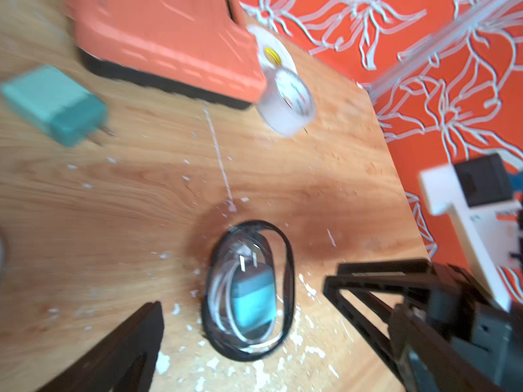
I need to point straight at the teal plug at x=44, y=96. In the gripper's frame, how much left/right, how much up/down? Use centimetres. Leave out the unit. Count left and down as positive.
[17.2, -7.3]
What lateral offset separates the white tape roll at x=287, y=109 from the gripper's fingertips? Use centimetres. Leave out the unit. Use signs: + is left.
-1.2
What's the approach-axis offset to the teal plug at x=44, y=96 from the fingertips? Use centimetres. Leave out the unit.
11.1
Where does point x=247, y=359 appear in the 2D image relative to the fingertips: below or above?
below
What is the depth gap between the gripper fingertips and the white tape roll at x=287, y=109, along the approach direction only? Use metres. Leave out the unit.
0.272
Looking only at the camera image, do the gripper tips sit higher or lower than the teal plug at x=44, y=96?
lower
